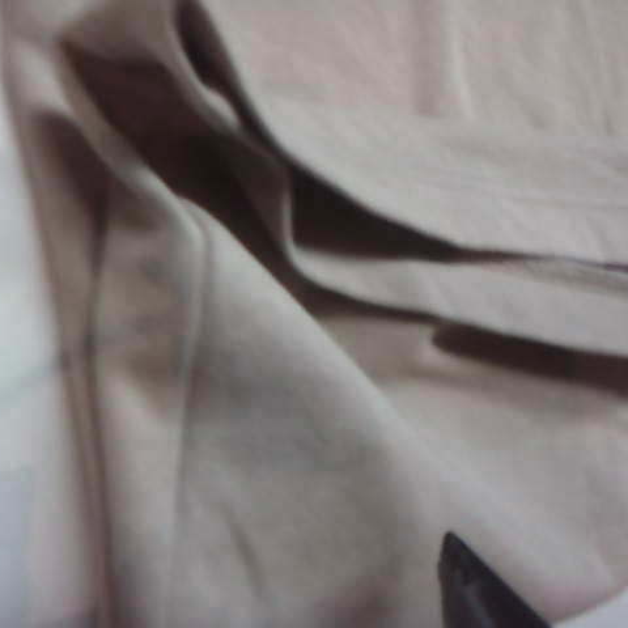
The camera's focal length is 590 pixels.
The forward offset of the T-shirt at (263, 431) from the gripper's fingertips along the tool axis is 3 centimetres.
With respect to the gripper tips, the lateral displacement of the T-shirt at (263, 431) is 1 centimetre to the right.
